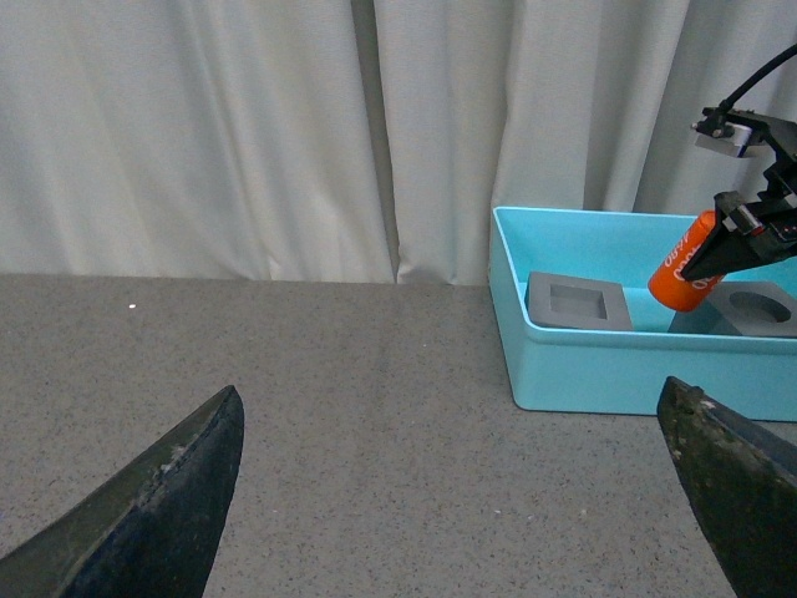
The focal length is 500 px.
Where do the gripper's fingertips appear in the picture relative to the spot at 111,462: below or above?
The gripper's fingertips appear above the spot at 111,462 in the picture.
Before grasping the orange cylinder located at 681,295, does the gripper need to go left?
No.
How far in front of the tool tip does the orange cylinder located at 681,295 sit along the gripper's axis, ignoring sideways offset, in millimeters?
305mm ahead.
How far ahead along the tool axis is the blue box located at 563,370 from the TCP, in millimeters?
Approx. 258mm.
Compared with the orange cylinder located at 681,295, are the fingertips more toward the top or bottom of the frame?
The fingertips are closer to the bottom edge than the orange cylinder located at 681,295.
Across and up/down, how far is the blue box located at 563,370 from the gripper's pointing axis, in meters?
In the tool frame, pointing the fingers straight at the blue box located at 563,370 calls for a shift of 0.130m to the right and 0.190m down.
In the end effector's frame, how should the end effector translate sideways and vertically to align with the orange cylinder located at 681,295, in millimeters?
In gripper coordinates, pointing the fingers straight at the orange cylinder located at 681,295 calls for a shift of 242mm to the right and 144mm down.
